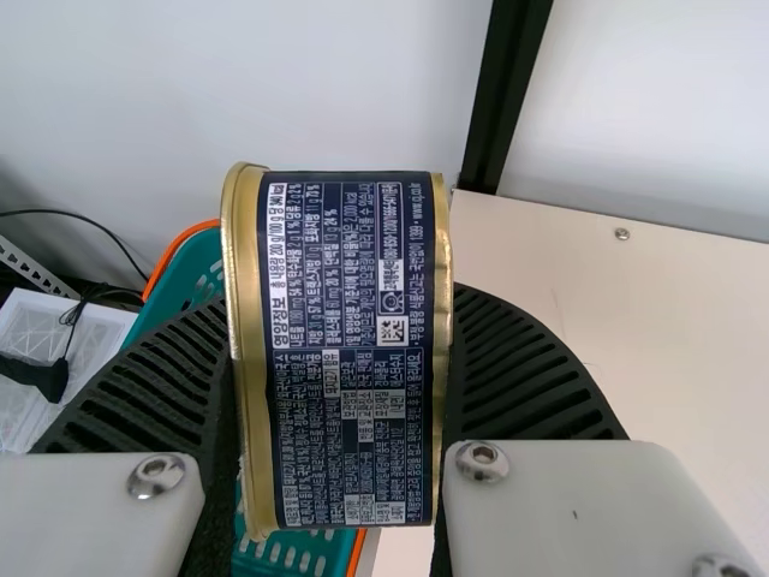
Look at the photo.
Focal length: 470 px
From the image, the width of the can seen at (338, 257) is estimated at 5 cm.
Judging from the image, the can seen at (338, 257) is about 8 cm long.
